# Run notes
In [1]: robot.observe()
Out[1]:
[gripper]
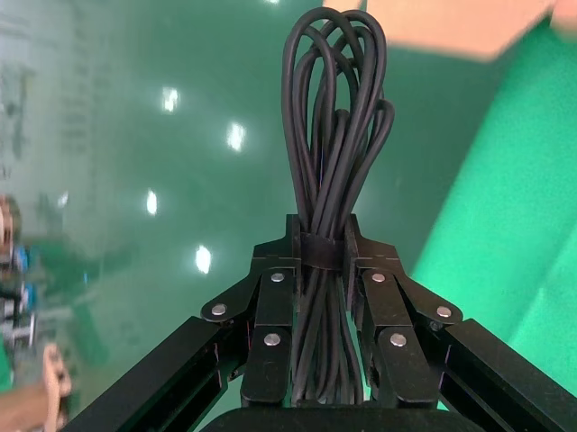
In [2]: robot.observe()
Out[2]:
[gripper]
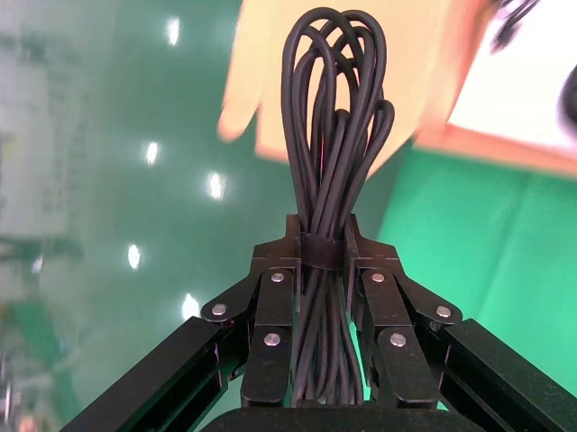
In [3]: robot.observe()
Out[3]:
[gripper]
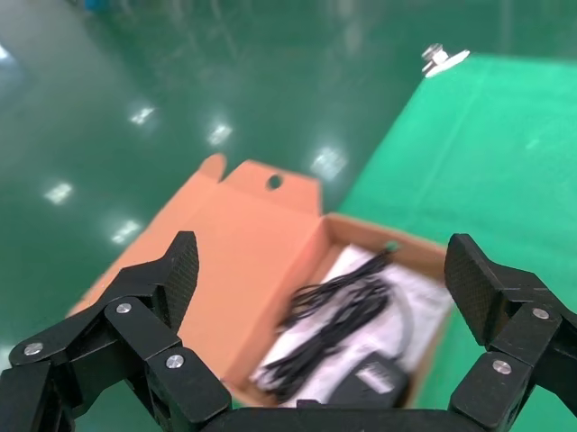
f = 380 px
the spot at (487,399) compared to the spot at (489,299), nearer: The spot at (487,399).
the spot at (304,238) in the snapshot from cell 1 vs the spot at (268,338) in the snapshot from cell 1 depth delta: 6.0 centimeters.
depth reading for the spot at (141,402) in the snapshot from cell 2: 7.6 centimeters.
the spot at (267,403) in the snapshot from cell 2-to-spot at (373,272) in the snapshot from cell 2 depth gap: 4.7 centimeters.
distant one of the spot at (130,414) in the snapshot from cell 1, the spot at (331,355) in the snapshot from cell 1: The spot at (331,355) in the snapshot from cell 1.
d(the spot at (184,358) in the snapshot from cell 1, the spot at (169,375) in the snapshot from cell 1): 0.6 centimeters.
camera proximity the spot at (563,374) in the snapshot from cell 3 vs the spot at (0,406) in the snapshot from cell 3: The spot at (0,406) in the snapshot from cell 3.
